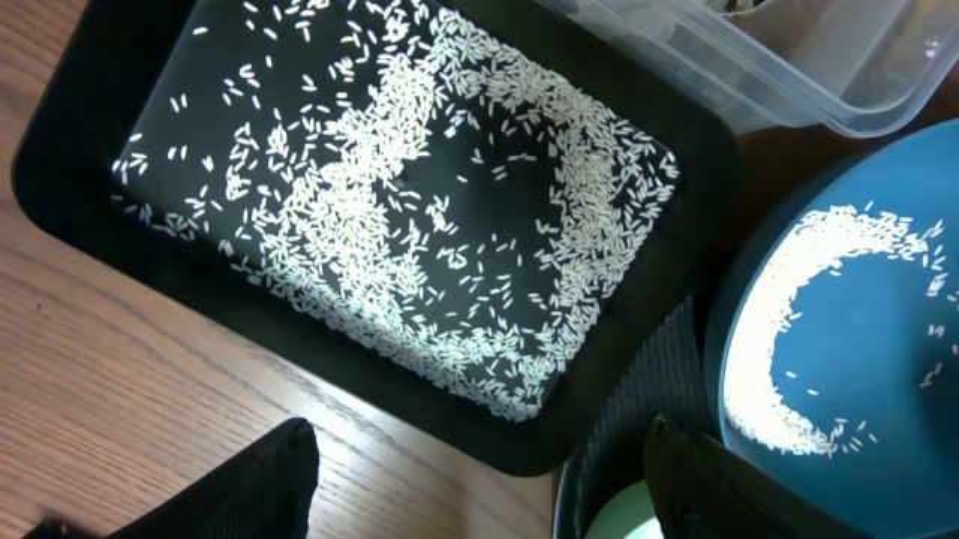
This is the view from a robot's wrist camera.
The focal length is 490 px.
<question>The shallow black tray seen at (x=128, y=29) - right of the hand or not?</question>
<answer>No</answer>
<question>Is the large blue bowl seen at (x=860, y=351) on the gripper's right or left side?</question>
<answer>Right</answer>
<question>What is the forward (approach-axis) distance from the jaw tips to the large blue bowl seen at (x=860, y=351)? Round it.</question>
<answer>0.15 metres</answer>
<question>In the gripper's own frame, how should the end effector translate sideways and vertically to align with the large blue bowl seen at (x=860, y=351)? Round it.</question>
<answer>0.21 metres to the right, 0.08 metres down</answer>
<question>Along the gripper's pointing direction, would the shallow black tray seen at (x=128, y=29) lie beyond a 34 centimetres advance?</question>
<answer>No</answer>
